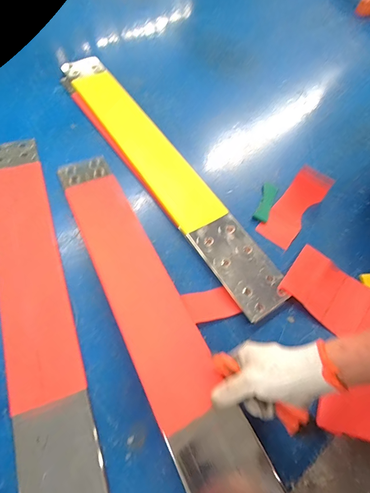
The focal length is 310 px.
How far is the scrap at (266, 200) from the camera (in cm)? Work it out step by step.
Edges: (272, 183), (258, 222)
Real size ≈ 8.2 cm
Size in pixels = √((272 − 258)² + (222 − 183)²) = 41 px
Distance = focal length × real size / size in pixels = 310 × 8.2 / 41 = 62.0 cm
